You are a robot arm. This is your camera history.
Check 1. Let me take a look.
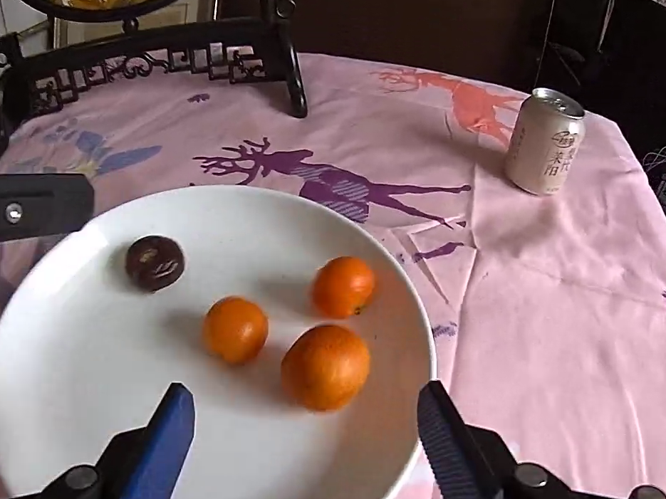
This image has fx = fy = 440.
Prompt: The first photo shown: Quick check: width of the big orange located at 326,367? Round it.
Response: 2 inches

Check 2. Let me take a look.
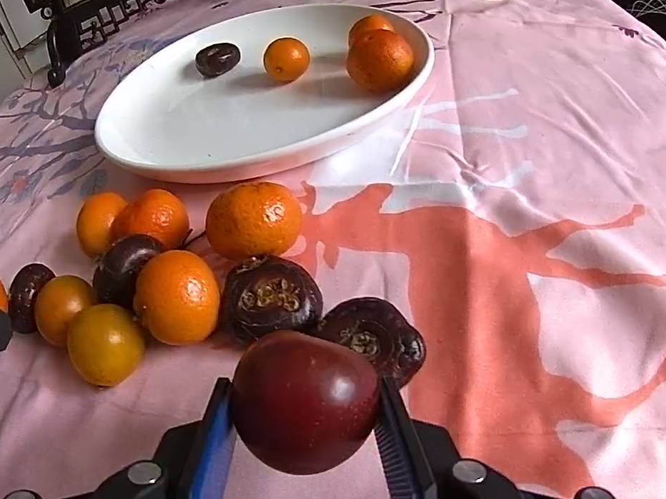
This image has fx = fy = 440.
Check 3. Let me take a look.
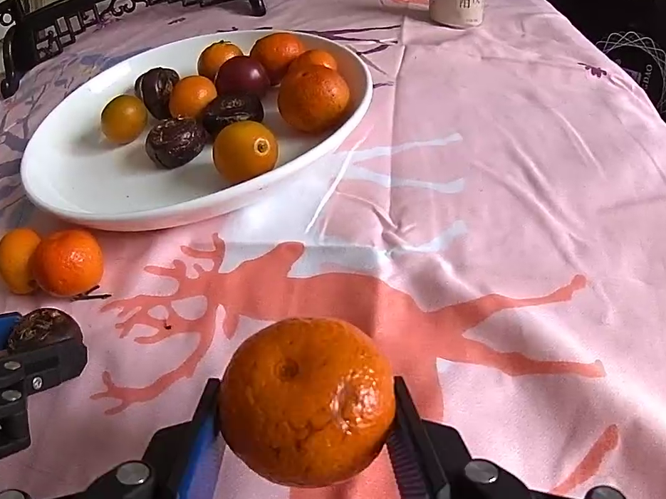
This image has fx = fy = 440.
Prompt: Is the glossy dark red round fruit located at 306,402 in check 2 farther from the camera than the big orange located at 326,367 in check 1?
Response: No

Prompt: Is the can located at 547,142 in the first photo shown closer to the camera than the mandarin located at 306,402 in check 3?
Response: No

